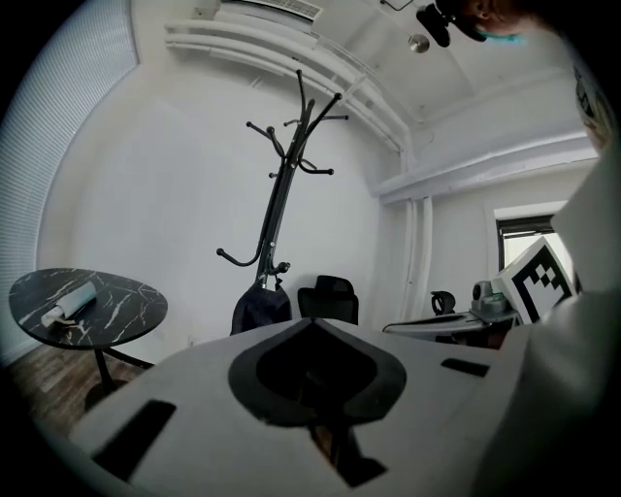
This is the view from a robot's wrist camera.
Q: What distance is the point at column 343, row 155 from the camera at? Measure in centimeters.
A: 138.7 cm.
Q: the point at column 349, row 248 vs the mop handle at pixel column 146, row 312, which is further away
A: I'd need a view that shows the mop handle, and this one doesn't.
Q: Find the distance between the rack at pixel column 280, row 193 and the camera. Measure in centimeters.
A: 39.8 cm.
